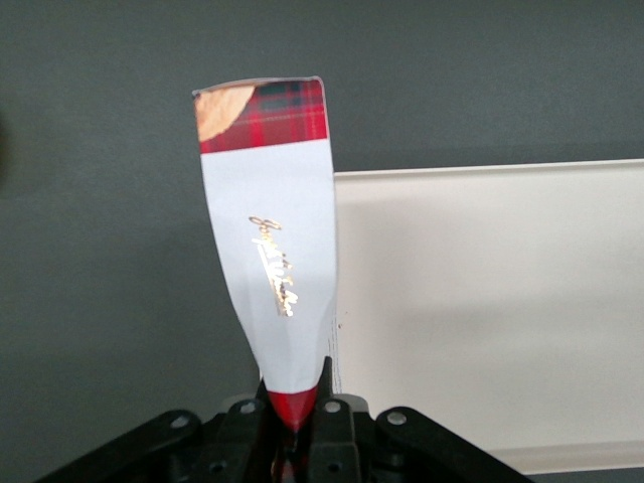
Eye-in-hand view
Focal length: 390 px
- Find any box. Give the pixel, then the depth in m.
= column 272, row 242, 0.116 m
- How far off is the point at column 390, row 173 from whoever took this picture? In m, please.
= 0.337
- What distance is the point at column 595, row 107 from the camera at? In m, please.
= 0.340
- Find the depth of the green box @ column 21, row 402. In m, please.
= not found
